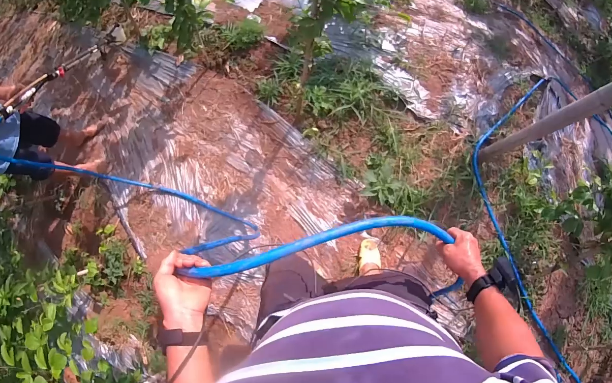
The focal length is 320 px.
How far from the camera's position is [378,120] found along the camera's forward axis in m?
1.444

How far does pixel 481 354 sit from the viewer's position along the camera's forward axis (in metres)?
0.392

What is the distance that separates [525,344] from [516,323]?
1.66 inches

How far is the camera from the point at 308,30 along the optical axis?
929 mm

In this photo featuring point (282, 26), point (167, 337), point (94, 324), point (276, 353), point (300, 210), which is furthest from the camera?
point (282, 26)

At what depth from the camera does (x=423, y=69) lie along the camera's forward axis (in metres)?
1.593

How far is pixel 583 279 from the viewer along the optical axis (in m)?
1.148

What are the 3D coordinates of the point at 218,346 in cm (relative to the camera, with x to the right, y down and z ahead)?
(-39.8, 69.3, 125.7)

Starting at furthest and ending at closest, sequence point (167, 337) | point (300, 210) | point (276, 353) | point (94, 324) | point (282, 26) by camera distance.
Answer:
point (282, 26), point (300, 210), point (94, 324), point (167, 337), point (276, 353)

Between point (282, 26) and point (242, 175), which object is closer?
point (242, 175)

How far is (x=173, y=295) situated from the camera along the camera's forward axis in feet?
1.405

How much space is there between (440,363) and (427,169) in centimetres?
130.0

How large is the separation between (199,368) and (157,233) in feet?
3.675

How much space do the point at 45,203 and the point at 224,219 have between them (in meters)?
1.250

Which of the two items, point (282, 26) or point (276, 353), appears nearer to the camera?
point (276, 353)

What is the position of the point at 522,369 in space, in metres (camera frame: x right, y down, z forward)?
(0.251, 0.198, 0.251)

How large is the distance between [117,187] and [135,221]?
216mm

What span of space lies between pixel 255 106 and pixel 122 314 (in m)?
1.265

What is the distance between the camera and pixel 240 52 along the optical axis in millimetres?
1566

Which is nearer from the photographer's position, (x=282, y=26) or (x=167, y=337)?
(x=167, y=337)

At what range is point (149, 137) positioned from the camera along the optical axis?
1491mm

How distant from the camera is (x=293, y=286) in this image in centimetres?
69.3

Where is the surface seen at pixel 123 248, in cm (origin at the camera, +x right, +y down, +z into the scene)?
(-91.0, 27.1, 135.9)
